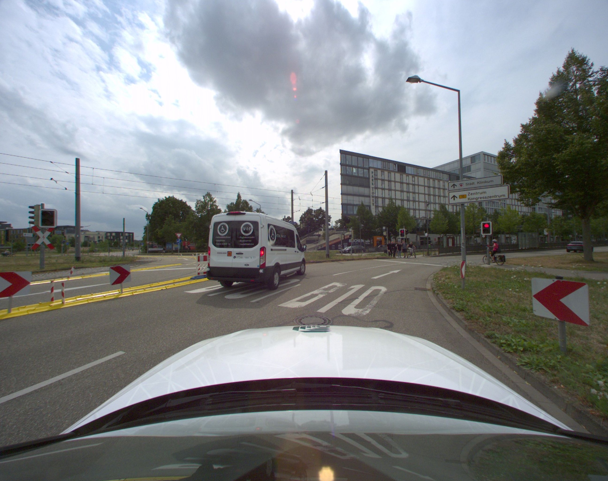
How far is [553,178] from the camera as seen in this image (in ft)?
51.8

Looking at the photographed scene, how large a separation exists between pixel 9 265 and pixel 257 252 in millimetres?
22785

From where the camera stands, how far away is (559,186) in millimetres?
15740

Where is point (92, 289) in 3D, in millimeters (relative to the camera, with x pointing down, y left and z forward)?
(1723, 7537, 7927)

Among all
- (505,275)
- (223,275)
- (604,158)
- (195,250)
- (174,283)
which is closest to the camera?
(223,275)

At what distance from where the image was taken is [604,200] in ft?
43.8

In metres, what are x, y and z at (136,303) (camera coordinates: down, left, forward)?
(1.70, 4.58, 6.08)

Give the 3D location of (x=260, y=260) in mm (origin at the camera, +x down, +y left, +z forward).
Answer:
(627, 1382, 6656)

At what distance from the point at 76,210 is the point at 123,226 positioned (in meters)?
4.19

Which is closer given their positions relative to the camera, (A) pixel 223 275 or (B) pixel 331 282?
(A) pixel 223 275

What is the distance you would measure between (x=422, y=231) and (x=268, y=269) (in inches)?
1665

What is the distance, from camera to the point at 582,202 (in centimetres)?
1614

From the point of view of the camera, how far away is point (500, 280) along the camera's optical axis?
8918 millimetres

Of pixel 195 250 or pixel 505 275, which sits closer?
pixel 505 275

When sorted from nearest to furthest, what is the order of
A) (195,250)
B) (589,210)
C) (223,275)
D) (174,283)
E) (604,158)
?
(223,275) → (174,283) → (604,158) → (589,210) → (195,250)

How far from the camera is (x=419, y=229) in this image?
145 ft

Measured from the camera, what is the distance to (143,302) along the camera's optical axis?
6112 millimetres

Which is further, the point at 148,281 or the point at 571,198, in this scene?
the point at 571,198

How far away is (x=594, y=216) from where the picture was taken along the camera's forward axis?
17.5 meters

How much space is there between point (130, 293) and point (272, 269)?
14.2 feet

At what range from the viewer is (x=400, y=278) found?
10360mm

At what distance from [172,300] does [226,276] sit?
1.58m

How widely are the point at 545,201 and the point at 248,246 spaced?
2481 centimetres
